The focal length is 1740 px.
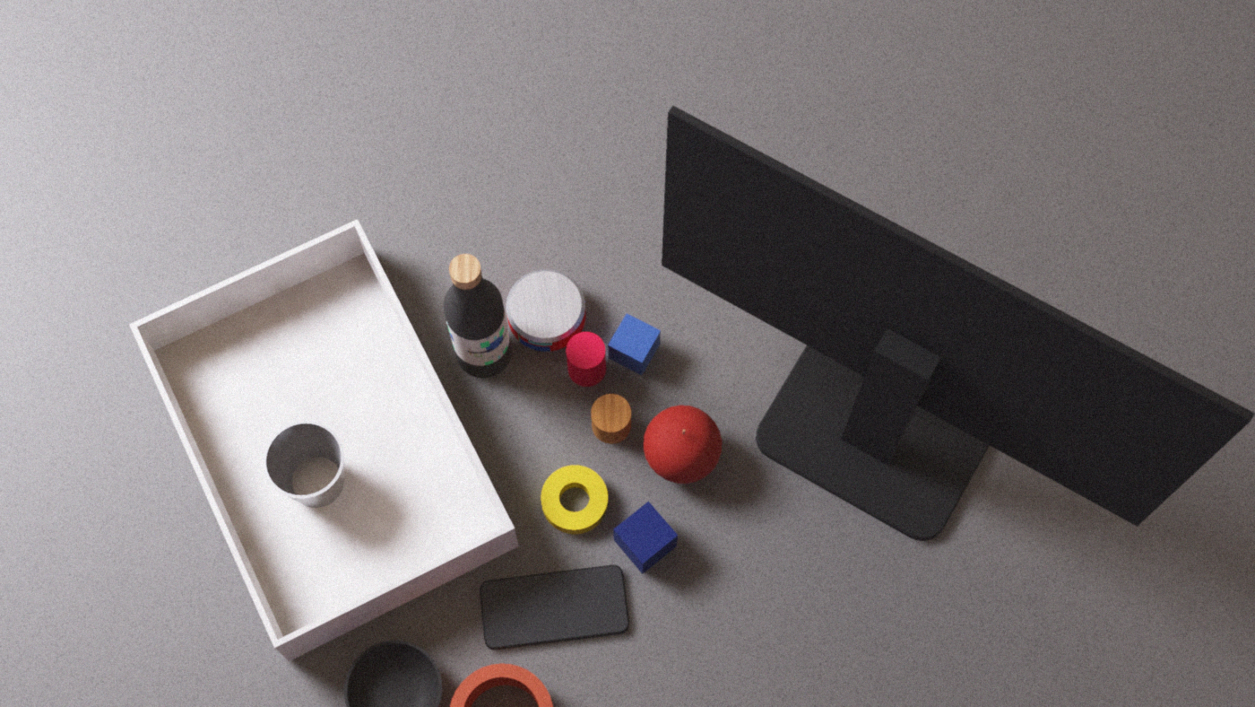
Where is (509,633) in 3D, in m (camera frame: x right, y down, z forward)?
(-0.120, 0.284, 1.768)

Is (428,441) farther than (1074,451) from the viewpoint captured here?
Yes

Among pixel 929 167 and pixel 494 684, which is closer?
pixel 494 684

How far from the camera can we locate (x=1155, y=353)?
74.02 inches

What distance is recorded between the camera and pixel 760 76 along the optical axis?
2.00 meters

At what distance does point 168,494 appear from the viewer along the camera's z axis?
1828mm

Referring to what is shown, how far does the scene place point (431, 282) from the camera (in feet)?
6.27

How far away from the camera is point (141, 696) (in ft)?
5.76

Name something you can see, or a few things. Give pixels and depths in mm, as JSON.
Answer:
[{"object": "monitor", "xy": [921, 352], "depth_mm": 1583}]

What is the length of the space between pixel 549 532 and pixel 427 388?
20.6 cm

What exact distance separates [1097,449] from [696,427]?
40.8 cm

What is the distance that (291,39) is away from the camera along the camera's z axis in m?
2.02

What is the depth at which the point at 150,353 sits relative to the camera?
5.979 feet

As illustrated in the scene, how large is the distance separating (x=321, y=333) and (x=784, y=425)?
51.0 centimetres

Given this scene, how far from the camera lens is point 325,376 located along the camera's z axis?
1.87 m

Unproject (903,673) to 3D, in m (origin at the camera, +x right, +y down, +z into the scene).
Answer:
(0.279, 0.323, 1.762)

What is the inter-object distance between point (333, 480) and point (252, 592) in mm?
135

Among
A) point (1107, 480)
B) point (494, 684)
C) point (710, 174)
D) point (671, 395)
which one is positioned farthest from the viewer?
point (671, 395)
